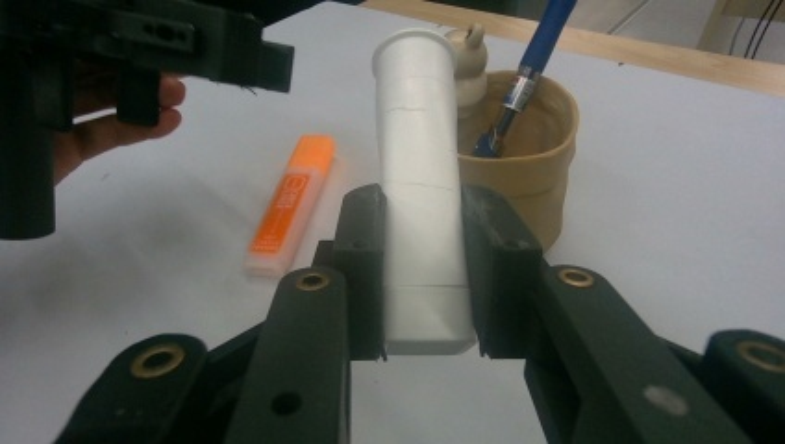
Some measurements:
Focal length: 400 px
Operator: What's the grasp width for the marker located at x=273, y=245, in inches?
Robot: 0.9 in
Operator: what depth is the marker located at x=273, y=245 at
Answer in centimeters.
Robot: 22.5 cm
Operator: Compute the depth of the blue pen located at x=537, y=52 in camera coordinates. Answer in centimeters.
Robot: 18.7 cm
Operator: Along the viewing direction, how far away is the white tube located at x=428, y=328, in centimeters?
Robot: 7.6 cm
